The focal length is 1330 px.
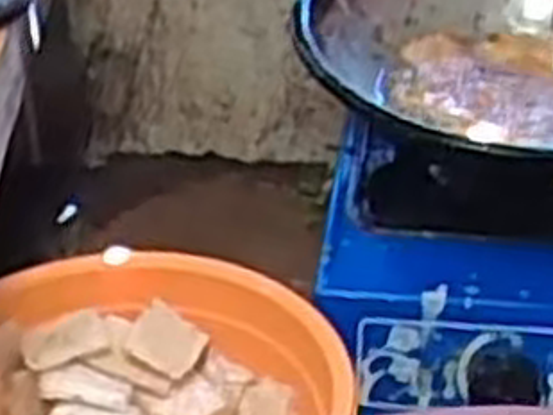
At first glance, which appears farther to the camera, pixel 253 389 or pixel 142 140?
pixel 142 140

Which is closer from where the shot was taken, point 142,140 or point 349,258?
point 349,258

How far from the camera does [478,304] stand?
850mm

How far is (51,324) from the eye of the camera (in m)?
0.89

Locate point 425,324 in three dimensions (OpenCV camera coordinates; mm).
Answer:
(95, 76, 853)

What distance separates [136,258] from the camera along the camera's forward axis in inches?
35.32

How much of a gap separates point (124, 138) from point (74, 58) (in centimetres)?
9.3

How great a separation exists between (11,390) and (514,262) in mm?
331

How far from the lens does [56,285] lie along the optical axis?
89.1 cm

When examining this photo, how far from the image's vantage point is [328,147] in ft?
4.17

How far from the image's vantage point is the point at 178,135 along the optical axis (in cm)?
127.8

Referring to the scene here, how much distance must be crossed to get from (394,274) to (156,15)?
0.45 m

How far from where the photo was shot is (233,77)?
4.076ft

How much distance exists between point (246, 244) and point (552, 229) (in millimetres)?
281

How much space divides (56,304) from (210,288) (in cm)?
10.0

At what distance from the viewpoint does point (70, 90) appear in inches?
48.97

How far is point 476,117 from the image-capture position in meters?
0.92

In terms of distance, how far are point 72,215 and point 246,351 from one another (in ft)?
1.01

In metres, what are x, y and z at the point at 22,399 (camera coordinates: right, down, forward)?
(-0.158, 0.120, 0.856)

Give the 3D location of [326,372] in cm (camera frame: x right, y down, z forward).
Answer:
(3.2, 10.7, 86.0)
